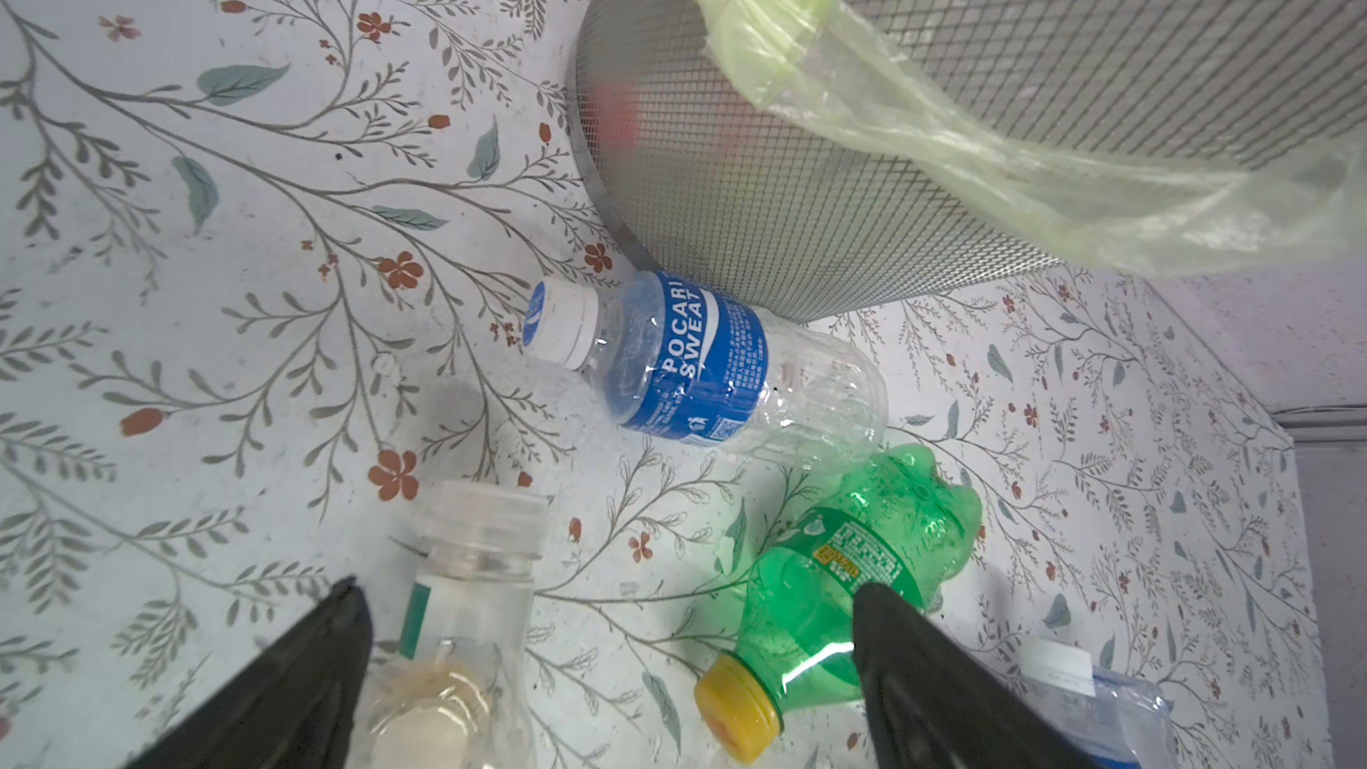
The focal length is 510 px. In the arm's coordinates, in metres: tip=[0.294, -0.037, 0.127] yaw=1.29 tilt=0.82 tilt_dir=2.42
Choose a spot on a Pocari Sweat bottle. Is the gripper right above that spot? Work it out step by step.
Pocari Sweat bottle: at (687, 363)
Where the gripper would land: (497, 533)
Gap right in the image ≈ 0.052 m
Gap up in the image ≈ 0.058 m
Image right, in the arm's axes = (cos(yaw), sin(yaw)) = (cos(1.29), sin(1.29)) = (0.277, 0.961)
Image up, in the arm's axes = (-sin(yaw), cos(yaw)) = (-0.961, 0.277)
Move = gap right * image right + gap up * image up = 0.052 * (0.277, 0.961) + 0.058 * (-0.961, 0.277) = (-0.041, 0.066) m
Goal = tip + move = (0.294, -0.037) + (-0.041, 0.066) = (0.253, 0.029) m
Length of the move = sqrt((-0.041)^2 + 0.066^2) = 0.078 m
Lined up (within 0.02 m)? 0.078 >= 0.02, so no
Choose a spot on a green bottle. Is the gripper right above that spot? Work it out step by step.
Green bottle: at (839, 604)
Where the gripper would land: (497, 533)
Gap right in the image ≈ 0.126 m
Gap up in the image ≈ -0.025 m
Image right, in the arm's axes = (cos(yaw), sin(yaw)) = (cos(1.29), sin(1.29)) = (0.277, 0.961)
Image up, in the arm's axes = (-sin(yaw), cos(yaw)) = (-0.961, 0.277)
Move = gap right * image right + gap up * image up = 0.126 * (0.277, 0.961) + (-0.025) * (-0.961, 0.277) = (0.059, 0.114) m
Goal = tip + move = (0.294, -0.037) + (0.059, 0.114) = (0.353, 0.077) m
Length of the move = sqrt(0.059^2 + 0.114^2) = 0.128 m
Lined up (within 0.02 m)? 0.128 >= 0.02, so no
